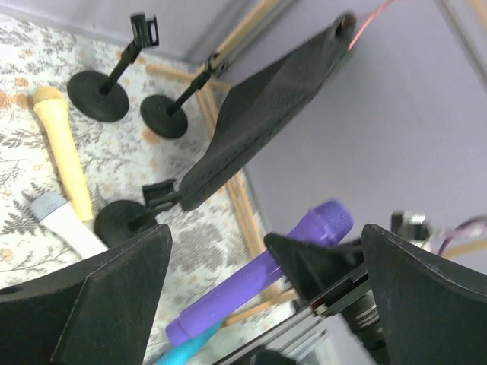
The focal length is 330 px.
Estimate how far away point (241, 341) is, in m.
0.654
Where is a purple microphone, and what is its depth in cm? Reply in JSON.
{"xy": [324, 226], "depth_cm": 34.0}
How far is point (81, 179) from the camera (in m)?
0.528
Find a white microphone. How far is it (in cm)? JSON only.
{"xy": [50, 208], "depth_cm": 46.5}
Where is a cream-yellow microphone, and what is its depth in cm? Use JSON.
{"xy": [50, 106], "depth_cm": 52.6}
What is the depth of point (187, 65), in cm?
87.8
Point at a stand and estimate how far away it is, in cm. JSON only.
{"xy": [97, 95], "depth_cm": 62.6}
